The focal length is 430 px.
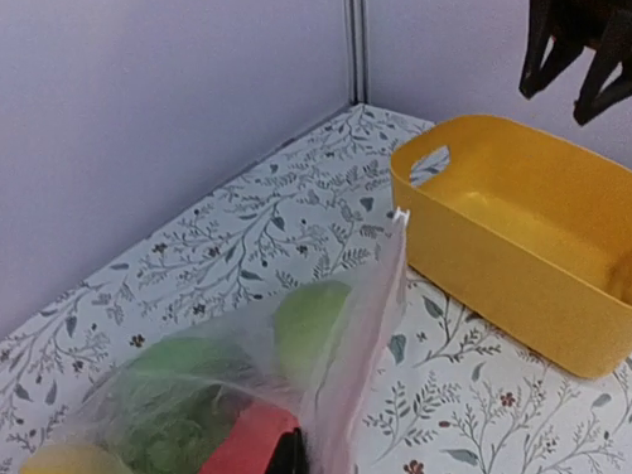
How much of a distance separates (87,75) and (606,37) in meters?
0.481

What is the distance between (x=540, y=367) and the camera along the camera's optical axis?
350 millimetres

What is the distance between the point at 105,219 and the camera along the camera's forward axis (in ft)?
1.617

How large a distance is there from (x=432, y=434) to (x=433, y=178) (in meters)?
0.296

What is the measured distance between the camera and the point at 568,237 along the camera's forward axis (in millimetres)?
466

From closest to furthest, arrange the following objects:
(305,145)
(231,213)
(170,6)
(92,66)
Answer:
(92,66)
(170,6)
(231,213)
(305,145)

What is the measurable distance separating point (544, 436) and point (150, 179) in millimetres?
526

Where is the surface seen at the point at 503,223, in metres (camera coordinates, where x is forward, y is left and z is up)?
(0.502, -0.234, 0.016)

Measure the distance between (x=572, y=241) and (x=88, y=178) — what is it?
1.917 feet

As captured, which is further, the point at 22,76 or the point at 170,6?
the point at 170,6

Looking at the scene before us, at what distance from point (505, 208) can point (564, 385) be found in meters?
0.254

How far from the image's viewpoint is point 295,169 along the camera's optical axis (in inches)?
25.07

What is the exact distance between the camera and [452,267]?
39.2 cm

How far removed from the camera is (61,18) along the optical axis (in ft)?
1.167

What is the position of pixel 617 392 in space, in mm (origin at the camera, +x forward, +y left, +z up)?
(315, -280, -145)

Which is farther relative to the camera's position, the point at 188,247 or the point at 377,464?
the point at 188,247

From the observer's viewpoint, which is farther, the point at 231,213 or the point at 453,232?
the point at 231,213

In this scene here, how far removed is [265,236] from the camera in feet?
1.710

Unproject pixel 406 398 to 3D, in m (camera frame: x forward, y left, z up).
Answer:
(0.344, -0.078, -0.138)

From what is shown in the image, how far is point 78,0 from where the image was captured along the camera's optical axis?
363 millimetres

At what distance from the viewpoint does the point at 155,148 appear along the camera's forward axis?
520 millimetres

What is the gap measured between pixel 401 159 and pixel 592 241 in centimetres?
25.8

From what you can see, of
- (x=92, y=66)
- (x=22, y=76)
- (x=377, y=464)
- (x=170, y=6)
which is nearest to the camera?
(x=377, y=464)
